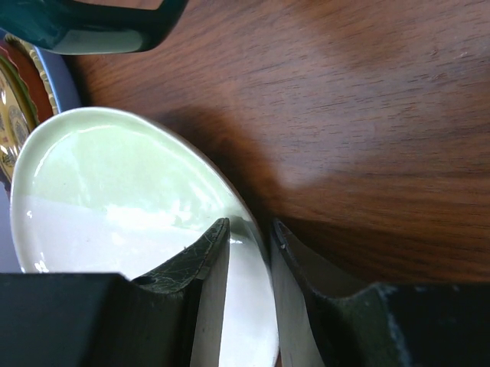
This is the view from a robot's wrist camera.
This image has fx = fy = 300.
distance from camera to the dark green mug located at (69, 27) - 62 millimeters.
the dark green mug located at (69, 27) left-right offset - 36 millimeters to the left.
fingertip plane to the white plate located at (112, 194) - 32 millimeters.
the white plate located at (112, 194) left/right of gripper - Left.
